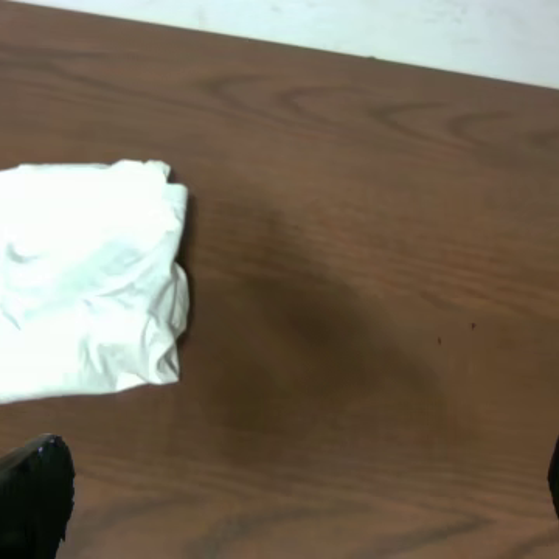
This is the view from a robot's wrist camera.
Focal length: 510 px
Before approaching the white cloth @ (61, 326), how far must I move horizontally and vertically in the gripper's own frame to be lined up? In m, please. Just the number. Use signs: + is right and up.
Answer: [-0.168, -0.112]
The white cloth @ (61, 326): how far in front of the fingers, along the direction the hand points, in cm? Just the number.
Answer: 22.9
